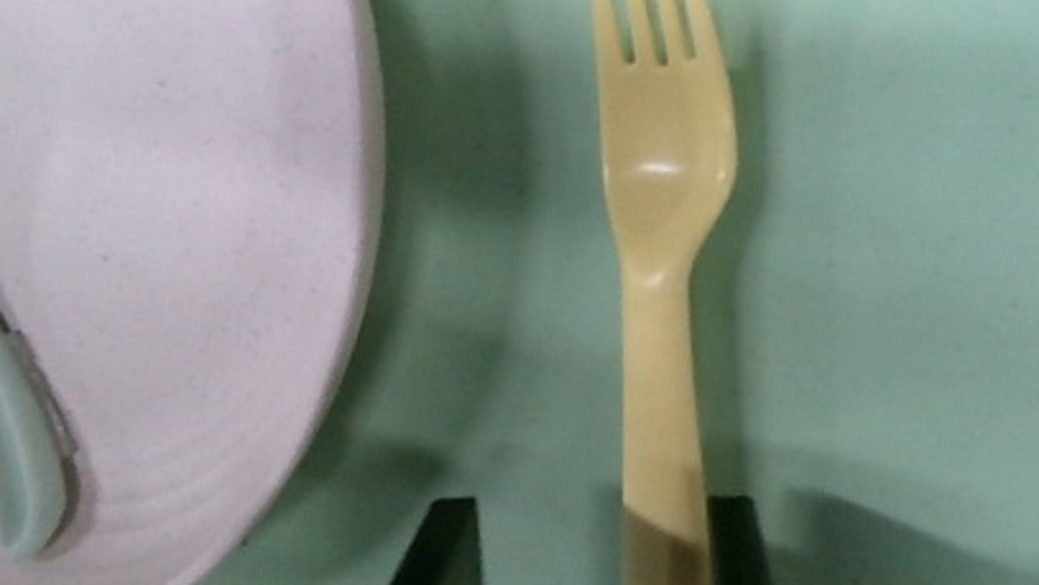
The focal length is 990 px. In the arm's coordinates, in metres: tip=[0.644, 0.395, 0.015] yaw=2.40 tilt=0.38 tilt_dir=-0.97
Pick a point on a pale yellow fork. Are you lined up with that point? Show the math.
Pale yellow fork: at (665, 85)
Going straight down, the gripper lands at: (620, 527)
Offset right in the image: about 0.014 m
Offset up in the image: about 0.077 m
Image right, in the arm's axes = (cos(yaw), sin(yaw)) = (cos(2.40), sin(2.40)) = (-0.737, 0.675)
Image up, in the arm's axes = (-sin(yaw), cos(yaw)) = (-0.675, -0.737)
Move = offset right * image right + offset up * image up = 0.014 * (-0.737, 0.675) + 0.077 * (-0.675, -0.737) = (-0.062, -0.047) m
New position = tip + move = (0.644, 0.395) + (-0.062, -0.047) = (0.582, 0.348) m
Distance to move = sqrt((-0.062)^2 + (-0.047)^2) = 0.078 m
Lined up (within 0.02 m)? 0.078 >= 0.02, so no
